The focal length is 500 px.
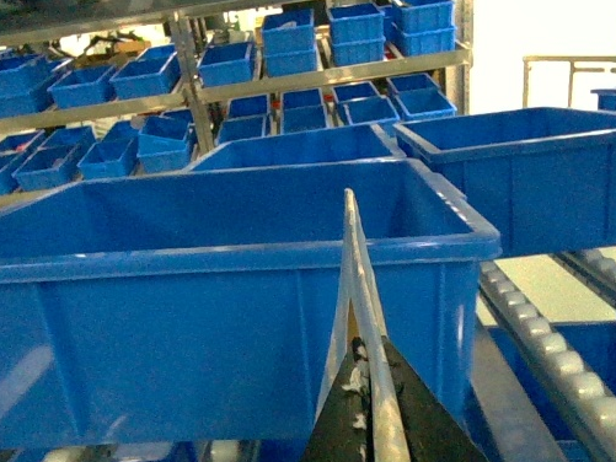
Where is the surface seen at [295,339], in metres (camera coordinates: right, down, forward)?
(-0.009, 0.080, 0.362)

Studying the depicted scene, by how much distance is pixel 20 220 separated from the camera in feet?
1.85

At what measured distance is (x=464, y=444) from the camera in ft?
0.22

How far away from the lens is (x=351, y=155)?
3.476 ft

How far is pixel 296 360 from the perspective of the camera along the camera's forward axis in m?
0.37

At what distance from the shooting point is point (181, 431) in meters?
0.40

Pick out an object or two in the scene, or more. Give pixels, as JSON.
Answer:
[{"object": "bag", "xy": [351, 258]}]

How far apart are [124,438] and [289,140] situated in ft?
2.52

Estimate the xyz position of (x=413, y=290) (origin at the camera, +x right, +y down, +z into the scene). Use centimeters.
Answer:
(7.5, 4.2, 34.6)

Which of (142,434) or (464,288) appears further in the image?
(142,434)

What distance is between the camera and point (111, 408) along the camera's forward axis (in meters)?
0.40

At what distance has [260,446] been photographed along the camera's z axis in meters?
0.46

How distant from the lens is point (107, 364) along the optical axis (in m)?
0.39

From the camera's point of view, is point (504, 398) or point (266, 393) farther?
point (504, 398)

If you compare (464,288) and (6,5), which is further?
(6,5)

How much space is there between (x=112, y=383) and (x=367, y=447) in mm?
369

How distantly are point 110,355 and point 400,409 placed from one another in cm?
36.1

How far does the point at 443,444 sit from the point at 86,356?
0.38 meters
